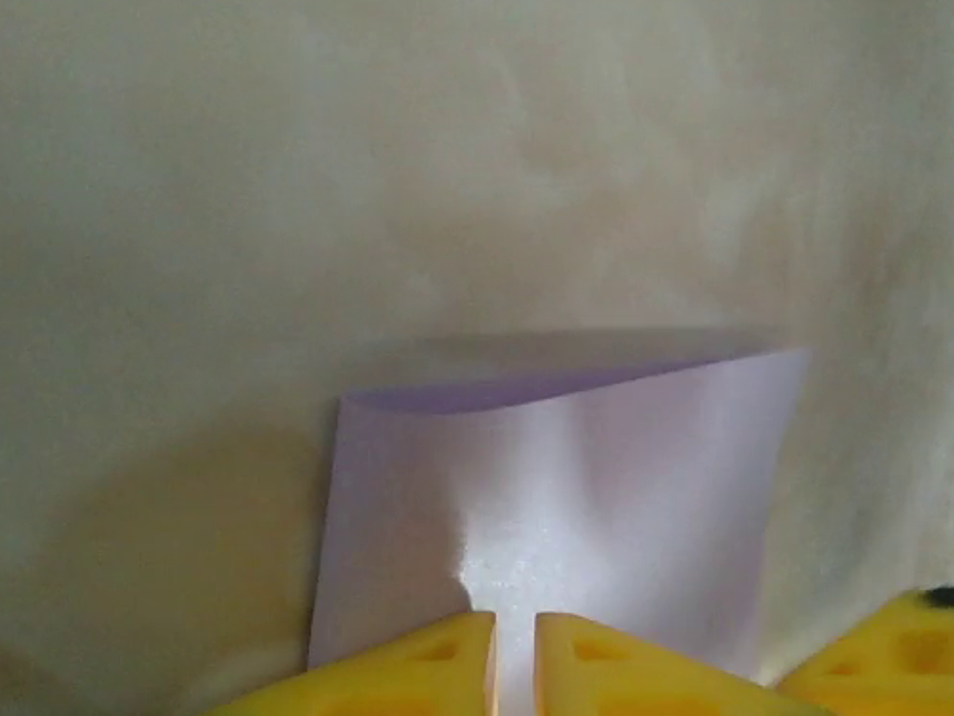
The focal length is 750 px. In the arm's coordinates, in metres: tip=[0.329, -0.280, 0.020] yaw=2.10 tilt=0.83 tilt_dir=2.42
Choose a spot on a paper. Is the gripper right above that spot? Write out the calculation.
Paper: pixel (603, 497)
Going straight down, the gripper lands at: (487, 634)
Gap right in the picture ≈ 0.021 m
Gap up in the picture ≈ 0.013 m
Picture right, in the arm's axes = (cos(yaw), sin(yaw)) = (cos(2.10), sin(2.10)) = (-0.505, 0.863)
Picture up, in the arm's axes = (-sin(yaw), cos(yaw)) = (-0.863, -0.505)
Move = gap right × picture right + gap up × picture up = 0.021 × (-0.505, 0.863) + 0.013 × (-0.863, -0.505) = (-0.022, 0.012) m
Target = tip + move = (0.329, -0.280) + (-0.022, 0.012) = (0.307, -0.268) m
Distance to move = √((-0.022)² + 0.012²) = 0.025 m
Lined up (within 0.02 m)? 0.025 ≥ 0.02, so no
